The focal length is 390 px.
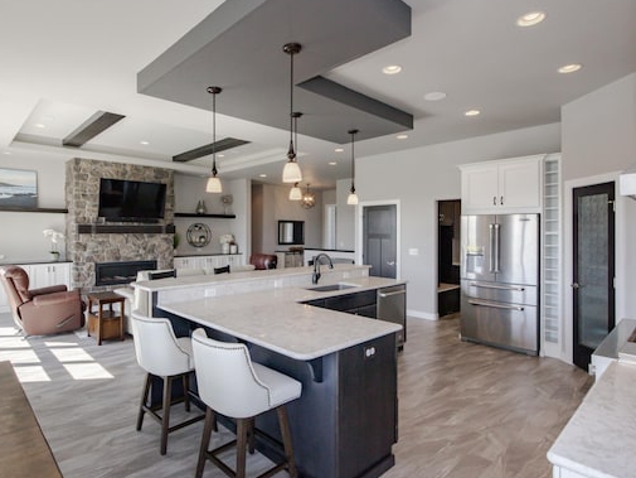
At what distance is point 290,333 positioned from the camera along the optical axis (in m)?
2.32

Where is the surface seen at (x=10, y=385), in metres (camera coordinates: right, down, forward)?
(-1.42, 0.68, 1.68)

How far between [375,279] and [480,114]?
2.38 metres

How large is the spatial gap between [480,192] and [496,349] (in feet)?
6.68

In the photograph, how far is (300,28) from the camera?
2.42 m

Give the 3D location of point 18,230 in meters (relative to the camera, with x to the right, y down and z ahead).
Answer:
(-5.75, -0.17, 6.94)

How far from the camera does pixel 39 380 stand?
142 inches

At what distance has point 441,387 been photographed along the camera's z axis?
3809 millimetres

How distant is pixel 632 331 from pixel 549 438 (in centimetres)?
103

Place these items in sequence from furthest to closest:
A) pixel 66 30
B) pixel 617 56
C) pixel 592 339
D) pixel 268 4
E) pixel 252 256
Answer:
1. pixel 252 256
2. pixel 592 339
3. pixel 617 56
4. pixel 66 30
5. pixel 268 4

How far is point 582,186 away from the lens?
4.39 metres

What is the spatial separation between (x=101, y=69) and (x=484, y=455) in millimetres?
4210

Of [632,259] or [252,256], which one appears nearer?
[632,259]

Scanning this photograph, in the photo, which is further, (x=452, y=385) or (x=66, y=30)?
(x=452, y=385)

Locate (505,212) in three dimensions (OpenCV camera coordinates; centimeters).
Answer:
(235, -34, 513)

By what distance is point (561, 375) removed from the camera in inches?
168

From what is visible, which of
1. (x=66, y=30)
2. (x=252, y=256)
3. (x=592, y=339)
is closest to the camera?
(x=66, y=30)

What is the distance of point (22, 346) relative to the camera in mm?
4602

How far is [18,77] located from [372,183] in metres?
5.48

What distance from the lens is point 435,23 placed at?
2754 mm

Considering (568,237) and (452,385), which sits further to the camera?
(568,237)

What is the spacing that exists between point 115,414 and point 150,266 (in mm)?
5488

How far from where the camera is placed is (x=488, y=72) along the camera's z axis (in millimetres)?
3649
